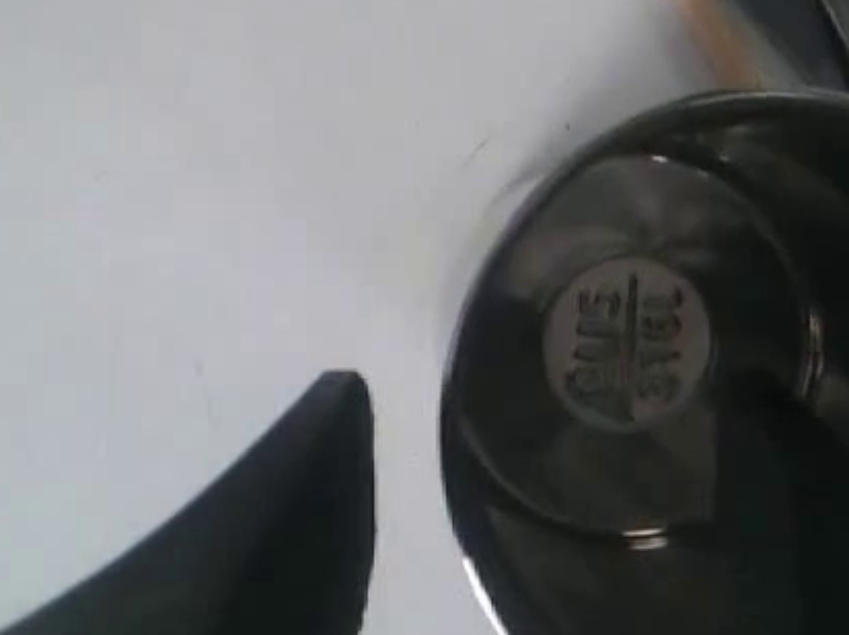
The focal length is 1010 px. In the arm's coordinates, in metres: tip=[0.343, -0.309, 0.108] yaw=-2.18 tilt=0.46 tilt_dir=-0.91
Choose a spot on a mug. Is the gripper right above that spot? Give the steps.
Mug: pixel (628, 342)
Spot straight below the gripper: (486, 371)
Gap right in the picture ≈ 0.028 m
Gap up in the picture ≈ 0.005 m
Picture right, in the arm's axes = (cos(yaw), sin(yaw)) = (cos(-2.18), sin(-2.18)) = (-0.572, -0.820)
Picture up, in the arm's axes = (-sin(yaw), cos(yaw)) = (0.820, -0.572)
Move = gap right × picture right + gap up × picture up = 0.028 × (-0.572, -0.820) + 0.005 × (0.820, -0.572) = (-0.012, -0.026) m
New position = tip + move = (0.343, -0.309) + (-0.012, -0.026) = (0.331, -0.335) m
Distance to move = √((-0.012)² + (-0.026)²) = 0.029 m
Lined up (within 0.02 m)? 0.029 ≥ 0.02, so no
